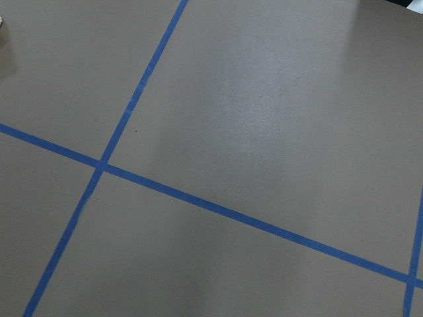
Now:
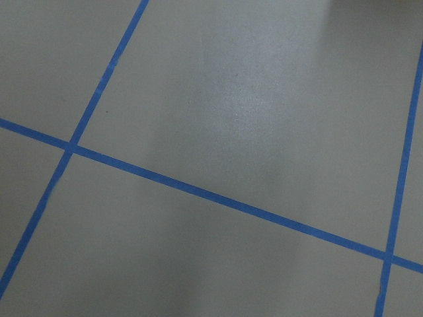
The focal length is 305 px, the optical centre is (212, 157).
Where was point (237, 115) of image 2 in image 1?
[261, 136]
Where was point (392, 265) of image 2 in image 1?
[416, 288]
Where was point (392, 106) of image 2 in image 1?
[414, 129]
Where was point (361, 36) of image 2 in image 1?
[382, 59]
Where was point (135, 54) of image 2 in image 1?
[163, 75]
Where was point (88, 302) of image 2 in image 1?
out of view
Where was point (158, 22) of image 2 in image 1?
[185, 45]
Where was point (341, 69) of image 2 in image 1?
[363, 91]
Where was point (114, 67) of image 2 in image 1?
[142, 88]
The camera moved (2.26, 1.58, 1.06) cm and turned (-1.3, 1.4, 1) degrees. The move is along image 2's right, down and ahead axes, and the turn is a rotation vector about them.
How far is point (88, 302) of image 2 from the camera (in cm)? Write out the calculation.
Match in image 1: out of view, so can't triangulate
Depth by eye: about 32.4 cm
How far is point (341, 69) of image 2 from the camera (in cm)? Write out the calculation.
Match in image 1: (363, 91)
Lens distortion: small
Without the rotation = (363, 91) rotated by (1.3, -1.4, -1) degrees = (353, 82)
Shift in y = 82 - 69 = 13 px
Pixels from centre = 82 - 157 = -75 px
Depth = (focal length * move down - pixels from centre * move ahead) / shift = (305 * 1.58 - (-75) * 1.06) / 13 = (481.9 - (-79.5)) / 13 = 561.4 / 13 = 43.2 cm
